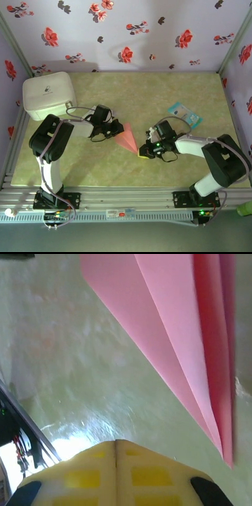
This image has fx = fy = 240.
Operator: Which side would I find the paper located at (x=171, y=300) on relative to my fingers, left or right? Answer in a sentence.
Robot: Pretty sure it's right.
Operator: Tool tip moves 20 millimeters along its heading. Still short of the paper located at (x=171, y=300) afterwards? (yes/no)
Robot: yes
Operator: How far do you have to raise or lower the gripper, in its own frame, to point straight at the paper located at (x=171, y=300)? Tell me briefly.
Robot: Around 48 millimeters up, I think.
